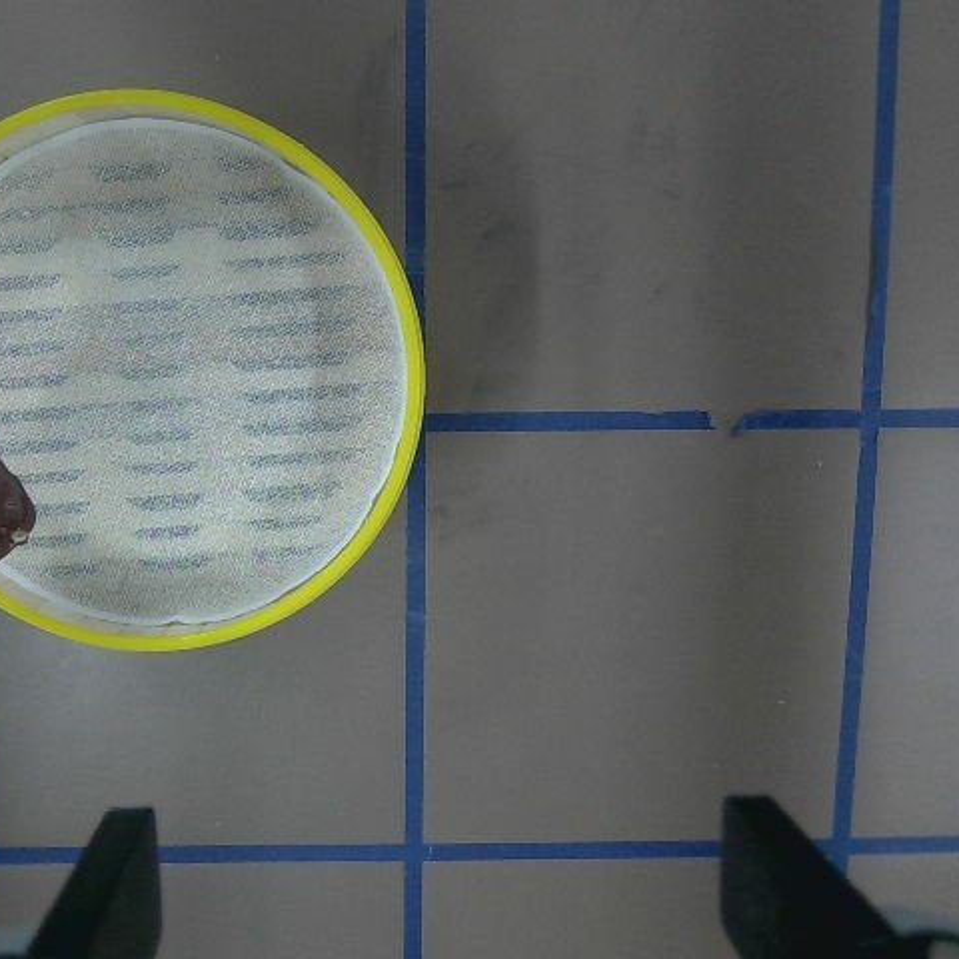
Question: Give the fingertip-relative position of the yellow-rimmed steamer tray located at (166, 308), gripper frame. Report lengths in inches.
Answer: left by 3.9 inches; up by 4.3 inches; forward by 9.8 inches

